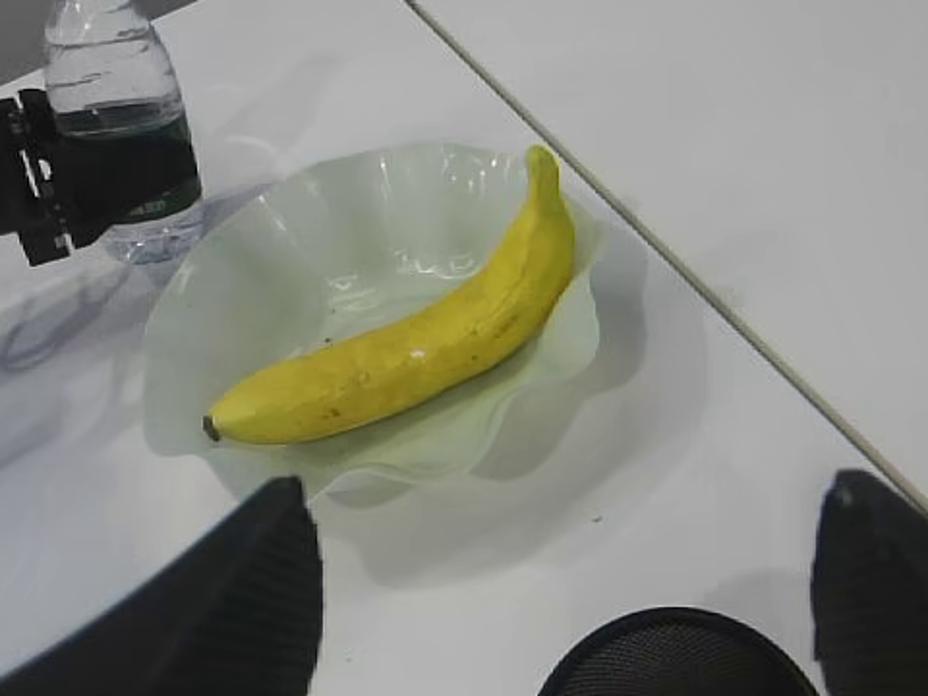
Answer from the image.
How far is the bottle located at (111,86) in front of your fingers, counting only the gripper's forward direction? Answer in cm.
38.3 cm
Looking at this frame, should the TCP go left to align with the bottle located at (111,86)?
Yes
